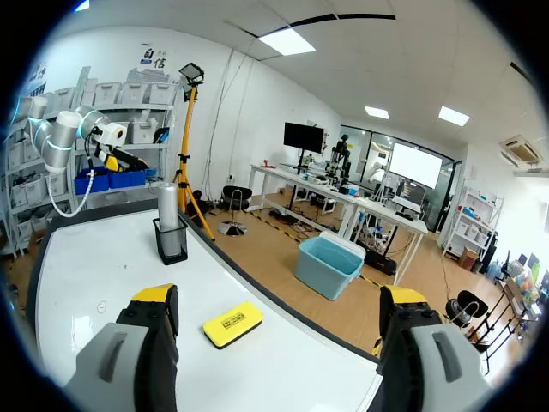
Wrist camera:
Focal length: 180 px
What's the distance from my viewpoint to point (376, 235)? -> 2.62 meters
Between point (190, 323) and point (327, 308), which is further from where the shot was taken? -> point (327, 308)
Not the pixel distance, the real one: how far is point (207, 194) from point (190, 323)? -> 2.73 meters
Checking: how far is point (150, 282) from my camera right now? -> 0.31 meters
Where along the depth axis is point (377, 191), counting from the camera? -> 2.45 meters
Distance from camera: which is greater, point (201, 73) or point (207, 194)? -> point (207, 194)
